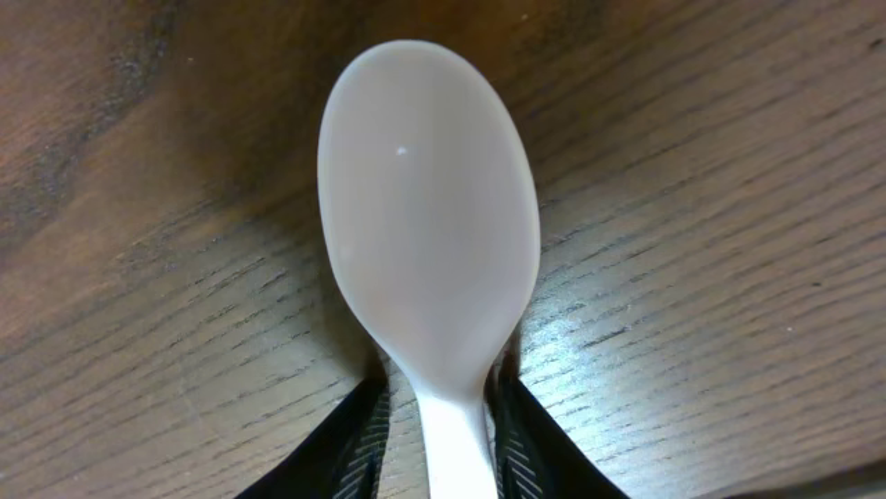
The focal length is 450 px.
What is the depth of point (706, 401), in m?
0.095
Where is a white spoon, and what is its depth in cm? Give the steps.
Position in the image: (429, 208)
Opposite edges: (337, 283), (539, 256)
Apparent size = √((539 − 337)² + (283 − 256)²) = 204 px
True size ≈ 3.4 cm
Depth = focal length × true size ÷ apparent size = 450 × 3.4 ÷ 204 = 7.5 cm
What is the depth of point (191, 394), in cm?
9.7
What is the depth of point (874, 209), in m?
0.073
